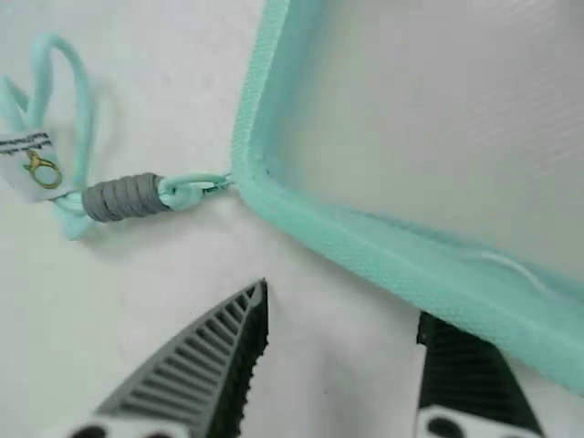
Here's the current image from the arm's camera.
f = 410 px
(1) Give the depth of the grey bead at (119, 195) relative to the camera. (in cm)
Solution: 15.1
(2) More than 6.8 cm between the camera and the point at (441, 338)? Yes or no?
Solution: yes
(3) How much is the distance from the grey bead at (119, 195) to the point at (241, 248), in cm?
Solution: 4.8
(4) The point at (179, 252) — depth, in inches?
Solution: 6.5
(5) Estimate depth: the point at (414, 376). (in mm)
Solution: 135
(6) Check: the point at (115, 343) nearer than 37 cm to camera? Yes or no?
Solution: yes
